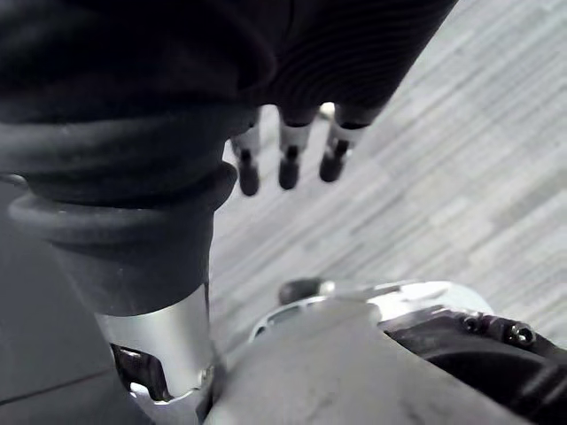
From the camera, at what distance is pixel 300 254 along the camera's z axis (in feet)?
1.922

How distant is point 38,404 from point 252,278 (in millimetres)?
382

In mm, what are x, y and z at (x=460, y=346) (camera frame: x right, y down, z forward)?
(56, 38, 81)

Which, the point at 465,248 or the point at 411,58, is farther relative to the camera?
the point at 465,248

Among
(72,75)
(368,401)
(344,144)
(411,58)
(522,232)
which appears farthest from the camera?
(522,232)

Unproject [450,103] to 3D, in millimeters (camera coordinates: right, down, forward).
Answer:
(364, -252, 559)

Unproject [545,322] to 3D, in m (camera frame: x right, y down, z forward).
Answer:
(0.470, 0.175, 0.459)

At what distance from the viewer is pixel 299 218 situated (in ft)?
1.971

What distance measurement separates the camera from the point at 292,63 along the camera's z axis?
7.3 cm

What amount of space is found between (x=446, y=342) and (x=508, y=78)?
0.703 m

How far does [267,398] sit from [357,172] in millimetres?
574

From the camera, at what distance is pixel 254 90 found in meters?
0.061

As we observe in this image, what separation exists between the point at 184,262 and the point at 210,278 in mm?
587

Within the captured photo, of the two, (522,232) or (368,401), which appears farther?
(522,232)

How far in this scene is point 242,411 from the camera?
6.7cm

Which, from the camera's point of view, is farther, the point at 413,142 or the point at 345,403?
the point at 413,142

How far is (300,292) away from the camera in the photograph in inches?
22.51

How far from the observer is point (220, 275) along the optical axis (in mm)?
622

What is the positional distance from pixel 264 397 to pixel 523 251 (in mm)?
618

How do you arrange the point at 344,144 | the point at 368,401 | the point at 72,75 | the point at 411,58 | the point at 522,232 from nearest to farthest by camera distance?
1. the point at 72,75
2. the point at 368,401
3. the point at 411,58
4. the point at 344,144
5. the point at 522,232

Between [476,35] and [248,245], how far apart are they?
67.7 cm

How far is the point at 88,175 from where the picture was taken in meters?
0.046

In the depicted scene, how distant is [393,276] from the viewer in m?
0.535
